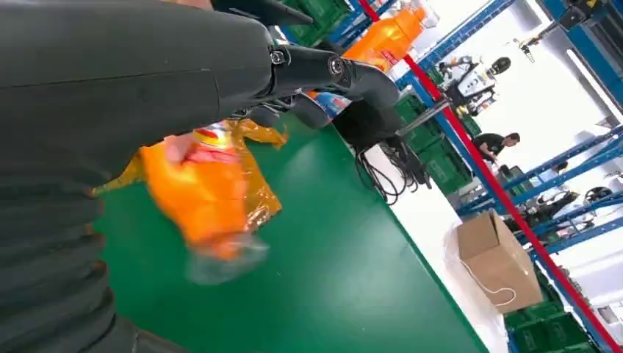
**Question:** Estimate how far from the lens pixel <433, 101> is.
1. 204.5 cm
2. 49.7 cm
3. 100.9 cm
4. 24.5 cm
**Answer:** 1.

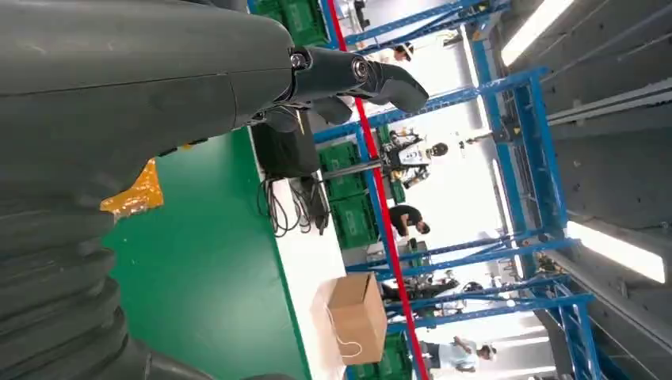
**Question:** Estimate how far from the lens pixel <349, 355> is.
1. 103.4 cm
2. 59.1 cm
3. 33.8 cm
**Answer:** 1.

